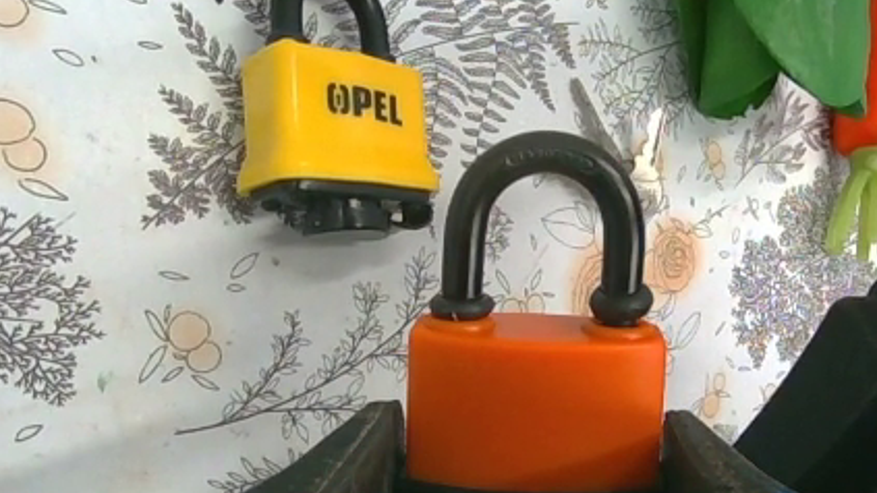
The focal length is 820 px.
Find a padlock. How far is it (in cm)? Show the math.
Location: (336, 160)
Opposite edges: (243, 94), (423, 94)
Size in pixels = 423 - 243 = 180 px
Physical size ≈ 4.5 cm
Distance from the camera = focal length · physical size / size in pixels = 820 · 4.5 / 180 = 20.5 cm
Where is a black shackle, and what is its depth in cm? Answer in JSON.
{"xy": [558, 154], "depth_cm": 12.5}
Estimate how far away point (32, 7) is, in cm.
17.4
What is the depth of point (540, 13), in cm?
27.4
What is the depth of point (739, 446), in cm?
16.6
